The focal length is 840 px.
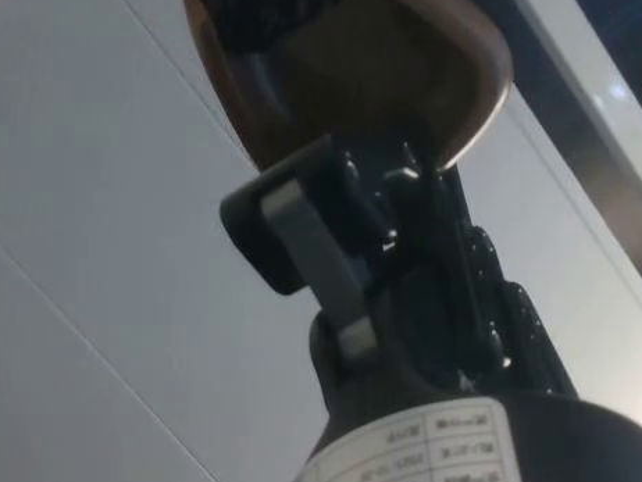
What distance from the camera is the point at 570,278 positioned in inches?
57.34

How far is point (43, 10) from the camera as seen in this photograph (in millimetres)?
1239

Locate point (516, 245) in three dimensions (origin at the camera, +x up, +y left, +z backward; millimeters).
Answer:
(-7, -328, -1432)

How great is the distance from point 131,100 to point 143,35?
9.8 centimetres

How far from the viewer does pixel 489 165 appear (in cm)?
139.6

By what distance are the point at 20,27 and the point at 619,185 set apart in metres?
1.579

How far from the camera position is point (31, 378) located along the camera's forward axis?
4.559ft

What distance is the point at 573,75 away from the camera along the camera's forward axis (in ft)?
6.473

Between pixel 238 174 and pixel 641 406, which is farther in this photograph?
pixel 641 406

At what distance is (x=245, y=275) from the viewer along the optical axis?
137.9cm

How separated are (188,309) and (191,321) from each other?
0.074ft

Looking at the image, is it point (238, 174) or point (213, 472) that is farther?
point (213, 472)

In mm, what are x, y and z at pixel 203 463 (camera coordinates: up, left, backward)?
(-388, 205, -1458)

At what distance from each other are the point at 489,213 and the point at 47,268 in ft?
2.384

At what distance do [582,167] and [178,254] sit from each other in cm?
126.1

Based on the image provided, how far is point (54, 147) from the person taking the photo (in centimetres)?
129.8

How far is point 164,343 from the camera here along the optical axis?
54.98 inches

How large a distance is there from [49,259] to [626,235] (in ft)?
5.132

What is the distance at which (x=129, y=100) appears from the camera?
1.287 metres

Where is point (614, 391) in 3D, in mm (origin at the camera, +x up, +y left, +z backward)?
(-265, -516, -1500)
